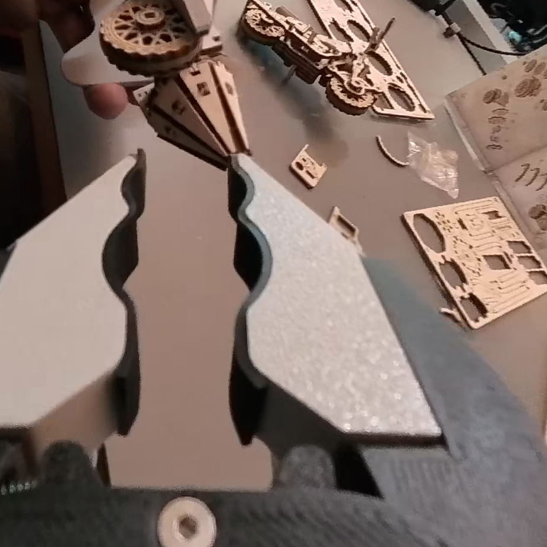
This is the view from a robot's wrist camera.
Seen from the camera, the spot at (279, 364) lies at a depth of 76 mm.
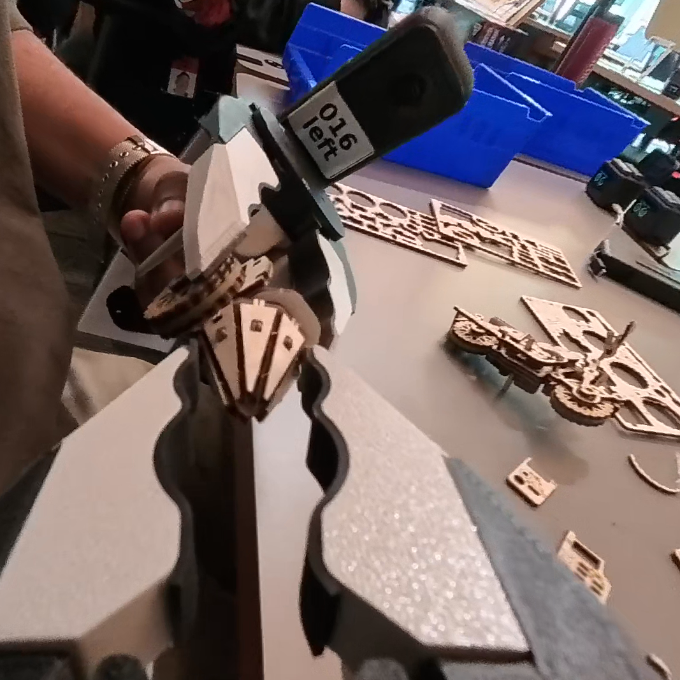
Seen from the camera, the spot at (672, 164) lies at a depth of 885 mm.
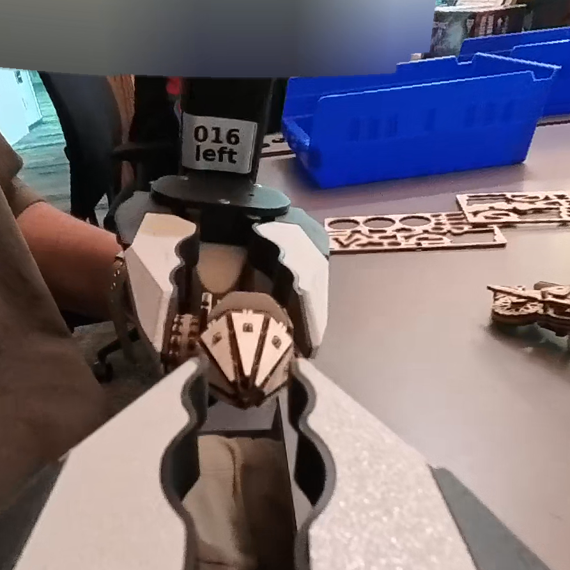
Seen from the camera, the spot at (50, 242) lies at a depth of 383 mm.
